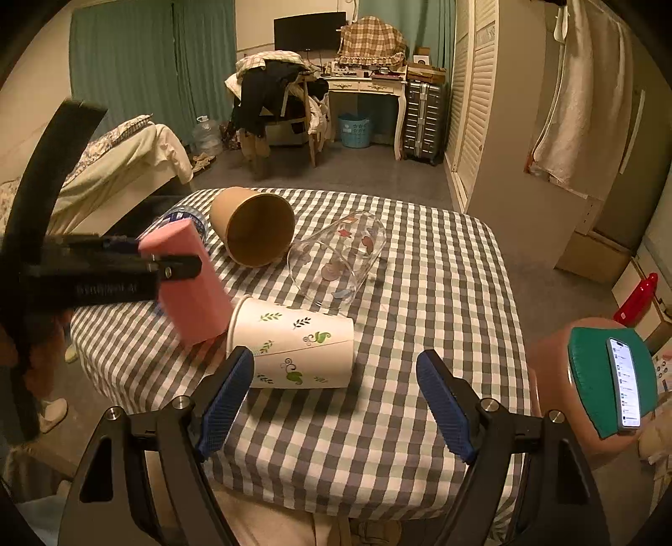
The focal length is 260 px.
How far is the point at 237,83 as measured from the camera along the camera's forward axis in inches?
48.24

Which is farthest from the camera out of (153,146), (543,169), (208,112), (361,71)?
(208,112)

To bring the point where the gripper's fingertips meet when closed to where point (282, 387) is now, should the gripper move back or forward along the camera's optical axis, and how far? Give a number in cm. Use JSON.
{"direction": "forward", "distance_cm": 3.9}

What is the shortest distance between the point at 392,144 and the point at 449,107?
707 mm

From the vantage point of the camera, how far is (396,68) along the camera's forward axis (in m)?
1.601

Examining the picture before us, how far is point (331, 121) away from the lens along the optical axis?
228.3 cm

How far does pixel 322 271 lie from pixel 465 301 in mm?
162

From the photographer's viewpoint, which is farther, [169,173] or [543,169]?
[169,173]

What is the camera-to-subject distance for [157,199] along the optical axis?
1.531m

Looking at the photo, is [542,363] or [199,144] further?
[199,144]

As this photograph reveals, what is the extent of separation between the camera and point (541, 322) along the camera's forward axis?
2.733 feet

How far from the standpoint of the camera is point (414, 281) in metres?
0.277

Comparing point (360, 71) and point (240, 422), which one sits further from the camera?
point (360, 71)

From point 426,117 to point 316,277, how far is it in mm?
2063

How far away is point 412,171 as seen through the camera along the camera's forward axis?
6.057 feet

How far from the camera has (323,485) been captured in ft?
0.460

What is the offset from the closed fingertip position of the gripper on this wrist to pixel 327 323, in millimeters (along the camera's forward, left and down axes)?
(44, 7, -9)

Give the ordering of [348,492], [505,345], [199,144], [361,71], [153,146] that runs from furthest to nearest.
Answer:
[199,144] > [361,71] > [153,146] > [505,345] > [348,492]

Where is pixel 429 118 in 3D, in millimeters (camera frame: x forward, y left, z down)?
(1679, -755, -1311)

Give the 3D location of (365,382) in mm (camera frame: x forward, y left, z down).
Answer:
(198, -24, 81)

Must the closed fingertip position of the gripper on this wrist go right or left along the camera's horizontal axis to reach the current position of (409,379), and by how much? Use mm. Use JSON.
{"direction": "right", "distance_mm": 60}

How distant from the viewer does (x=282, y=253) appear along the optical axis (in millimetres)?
311

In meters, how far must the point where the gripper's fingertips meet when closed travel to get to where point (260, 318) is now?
0.063

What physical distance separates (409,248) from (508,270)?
40.77 inches

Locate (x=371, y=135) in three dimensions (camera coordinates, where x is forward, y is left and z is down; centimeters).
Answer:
(224.8, -34.8, -145.0)

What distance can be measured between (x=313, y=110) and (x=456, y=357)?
1842 millimetres

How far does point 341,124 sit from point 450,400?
254.4cm
